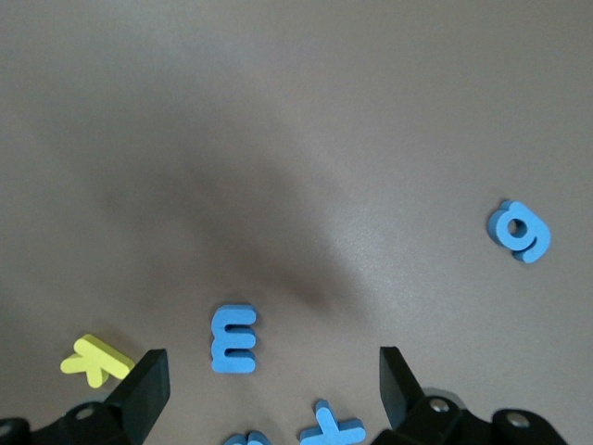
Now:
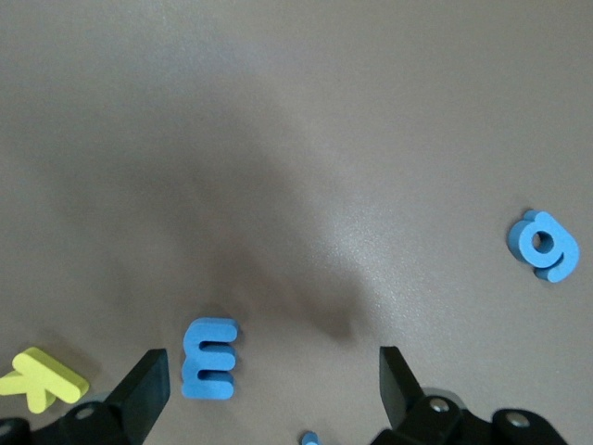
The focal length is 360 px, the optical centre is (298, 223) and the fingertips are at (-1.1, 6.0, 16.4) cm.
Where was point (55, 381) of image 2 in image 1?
[108, 361]
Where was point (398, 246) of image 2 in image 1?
[391, 237]
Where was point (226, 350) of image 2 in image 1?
[248, 332]
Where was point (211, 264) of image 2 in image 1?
[231, 259]
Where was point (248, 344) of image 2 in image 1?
[265, 326]
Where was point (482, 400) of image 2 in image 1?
[471, 367]
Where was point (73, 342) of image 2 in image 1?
[120, 329]
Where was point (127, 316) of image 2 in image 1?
[163, 305]
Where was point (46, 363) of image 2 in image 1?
[100, 347]
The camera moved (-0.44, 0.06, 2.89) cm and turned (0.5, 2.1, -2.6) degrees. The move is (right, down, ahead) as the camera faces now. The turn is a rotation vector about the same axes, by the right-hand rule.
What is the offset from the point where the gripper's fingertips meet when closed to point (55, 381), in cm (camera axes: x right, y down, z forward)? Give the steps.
In image 1: (108, 361)
Lens distortion: small
Corrected for the turn = (108, 361) rotated by (-0.5, -2.1, 2.6) degrees = (84, 358)
Parallax in x = 84 - 55 = 29 px
Pixels from centre = 84 - 298 = -214 px
Depth = (focal length * move right - pixels from centre * move ahead) / parallax = (360 * (-0.44) - (-214) * 2.89) / 29 = (-158.4 - (-618.46)) / 29 = 460.06 / 29 = 15.9 cm
Right of the camera: about -10.9 cm
Down from the camera: about 7.1 cm
Offset = (right, down, depth) - fingertips = (-10.9, 7.1, 15.9) - (-1.1, 6.0, 16.4) = (-9.8, 1.1, -0.5) cm
Between the fingers? no
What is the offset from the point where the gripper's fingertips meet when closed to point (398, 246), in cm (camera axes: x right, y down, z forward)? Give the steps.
In image 1: (391, 237)
Lens distortion: small
Corrected for the turn = (391, 237) rotated by (-0.5, -2.1, 2.6) degrees = (376, 244)
Parallax in x = 376 - 398 = -22 px
Pixels from centre = 376 - 298 = 78 px
Depth = (focal length * move right - pixels from centre * move ahead) / parallax = (360 * (-0.44) - 78 * 2.89) / (-22) = (-158.4 - 225.42) / (-22) = -383.82 / (-22) = 17.4 cm
Right of the camera = (x - centre x) * depth / focal length = (398 - 298) * 17.4 / 360 = 4.8 cm
Down from the camera = (y - centre y) * depth / focal length = (246 - 223) * 17.4 / 360 = 1.1 cm
Offset = (right, down, depth) - fingertips = (4.8, 1.1, 17.4) - (-1.1, 6.0, 16.4) = (5.9, -4.9, 1.0) cm
Between the fingers? no
